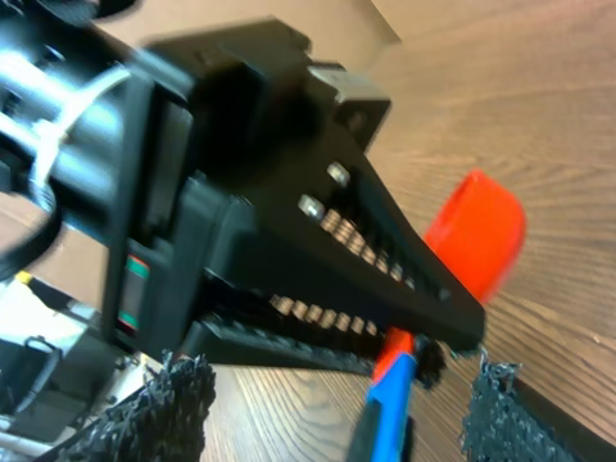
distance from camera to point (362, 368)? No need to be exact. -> It's about 5 in away.
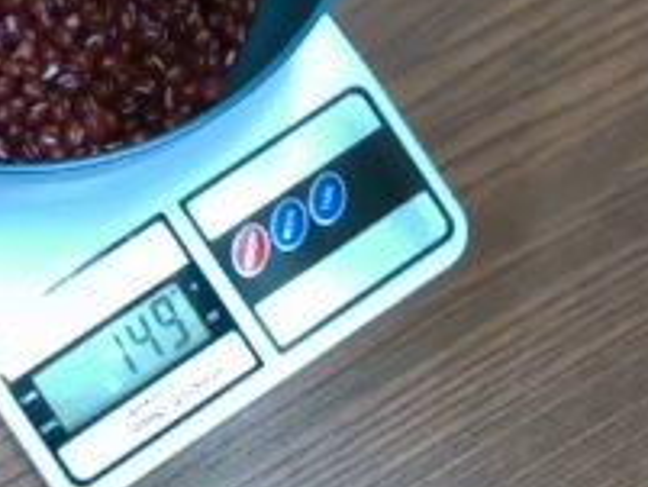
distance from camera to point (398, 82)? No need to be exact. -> It's about 14 in away.
